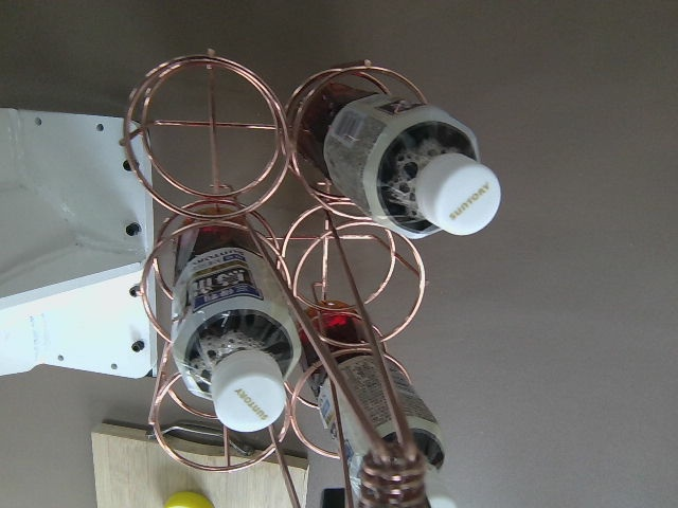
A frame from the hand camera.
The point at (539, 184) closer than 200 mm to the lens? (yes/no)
no
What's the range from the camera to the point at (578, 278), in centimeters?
about 43 cm
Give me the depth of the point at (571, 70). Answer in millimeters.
about 380 mm
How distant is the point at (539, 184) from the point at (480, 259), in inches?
about 3 in
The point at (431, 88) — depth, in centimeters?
about 40 cm
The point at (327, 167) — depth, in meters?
about 0.33 m
